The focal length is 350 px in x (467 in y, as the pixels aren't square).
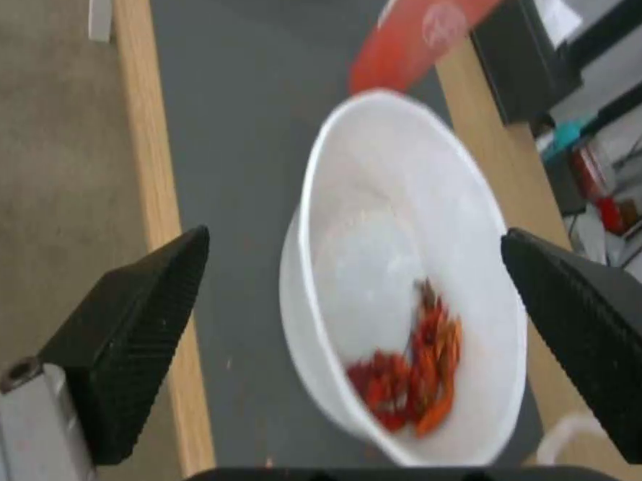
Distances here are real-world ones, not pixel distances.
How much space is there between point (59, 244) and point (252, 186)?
847 millimetres

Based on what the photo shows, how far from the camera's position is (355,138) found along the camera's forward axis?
318mm

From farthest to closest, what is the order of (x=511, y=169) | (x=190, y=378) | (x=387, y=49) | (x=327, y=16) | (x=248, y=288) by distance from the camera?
(x=511, y=169) → (x=327, y=16) → (x=387, y=49) → (x=248, y=288) → (x=190, y=378)

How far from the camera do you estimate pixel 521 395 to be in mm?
291

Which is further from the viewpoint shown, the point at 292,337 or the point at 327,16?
the point at 327,16

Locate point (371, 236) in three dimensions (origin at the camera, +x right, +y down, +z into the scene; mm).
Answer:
(55, -3, 377)

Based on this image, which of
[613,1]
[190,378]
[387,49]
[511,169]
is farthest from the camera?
[613,1]

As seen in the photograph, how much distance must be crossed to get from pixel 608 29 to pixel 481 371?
0.66 m

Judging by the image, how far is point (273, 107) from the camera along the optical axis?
35.8 cm

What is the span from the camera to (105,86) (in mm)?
1058

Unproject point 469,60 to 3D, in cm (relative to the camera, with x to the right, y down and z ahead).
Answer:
(26.4, -23.8, 60.9)

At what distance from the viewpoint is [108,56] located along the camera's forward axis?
42.72 inches

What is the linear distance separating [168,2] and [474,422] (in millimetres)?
395

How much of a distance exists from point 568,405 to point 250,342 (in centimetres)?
47.7

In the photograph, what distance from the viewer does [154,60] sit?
30.5cm

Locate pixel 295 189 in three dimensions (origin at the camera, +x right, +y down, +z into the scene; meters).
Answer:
(-0.025, -0.038, 0.346)

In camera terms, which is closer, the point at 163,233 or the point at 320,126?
the point at 163,233

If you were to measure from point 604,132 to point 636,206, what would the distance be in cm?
151.9

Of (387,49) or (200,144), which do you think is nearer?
(200,144)

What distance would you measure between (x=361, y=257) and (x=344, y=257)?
0.02 m

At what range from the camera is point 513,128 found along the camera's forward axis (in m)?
0.63

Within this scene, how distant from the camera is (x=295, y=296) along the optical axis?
0.25 metres

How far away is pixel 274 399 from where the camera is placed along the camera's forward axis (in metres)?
0.28
